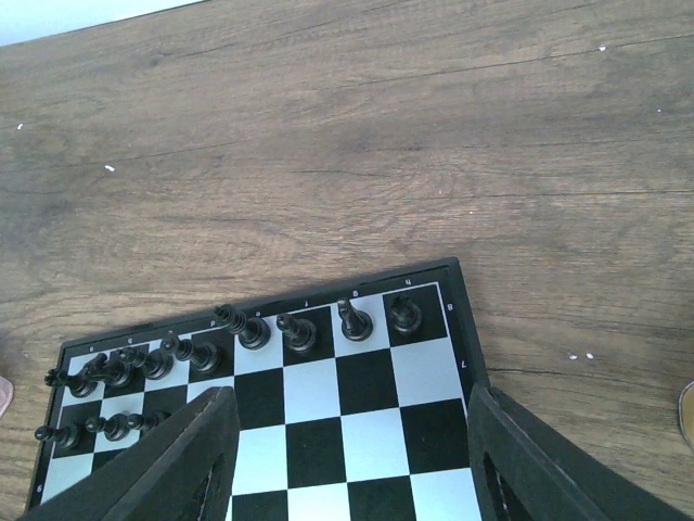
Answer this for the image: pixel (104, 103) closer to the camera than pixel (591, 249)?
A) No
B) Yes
A
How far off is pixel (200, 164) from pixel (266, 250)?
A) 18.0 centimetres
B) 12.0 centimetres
B
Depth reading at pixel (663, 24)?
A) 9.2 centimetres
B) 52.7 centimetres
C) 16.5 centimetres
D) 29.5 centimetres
D
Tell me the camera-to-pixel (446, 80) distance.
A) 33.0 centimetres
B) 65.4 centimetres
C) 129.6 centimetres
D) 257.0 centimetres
A
